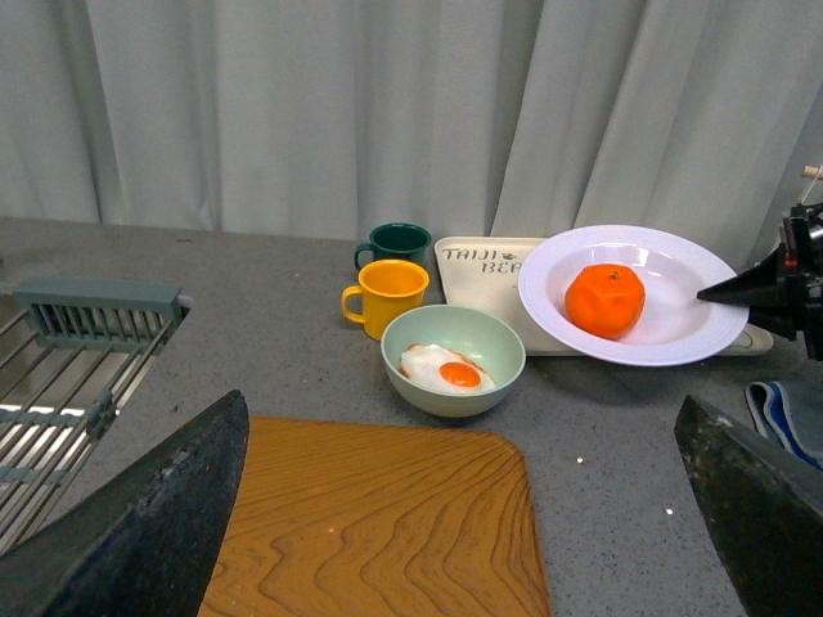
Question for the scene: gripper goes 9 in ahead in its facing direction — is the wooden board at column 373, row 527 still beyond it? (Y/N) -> N
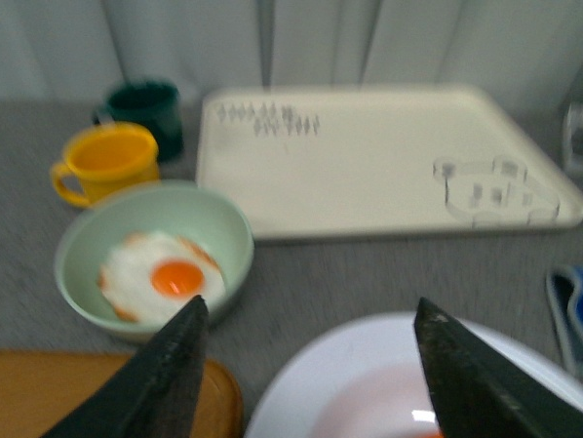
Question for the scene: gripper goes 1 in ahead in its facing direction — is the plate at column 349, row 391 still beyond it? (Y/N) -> Y
